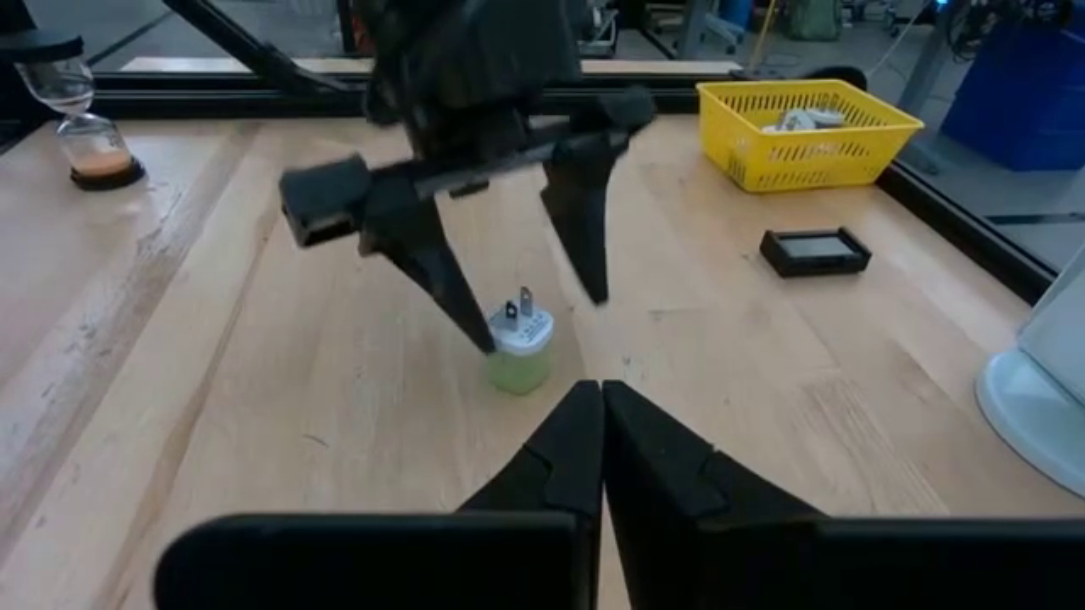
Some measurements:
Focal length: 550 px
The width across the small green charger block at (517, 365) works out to 2.5 cm.
